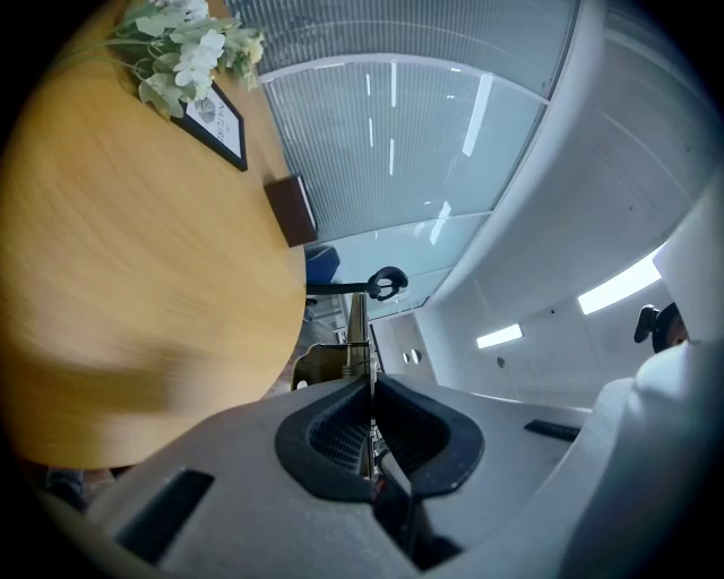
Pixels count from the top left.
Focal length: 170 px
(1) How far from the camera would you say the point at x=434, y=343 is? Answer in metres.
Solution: About 4.03 m.
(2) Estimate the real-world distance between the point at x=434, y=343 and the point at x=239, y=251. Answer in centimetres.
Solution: It comes to 449 cm.
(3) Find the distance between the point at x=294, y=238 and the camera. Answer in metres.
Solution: Somewhere near 0.51 m.
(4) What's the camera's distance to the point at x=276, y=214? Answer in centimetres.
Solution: The camera is 45 cm from the point at x=276, y=214.
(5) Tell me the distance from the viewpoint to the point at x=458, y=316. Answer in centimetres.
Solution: About 338 cm from the camera.
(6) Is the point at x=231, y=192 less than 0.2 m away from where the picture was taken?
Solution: No.
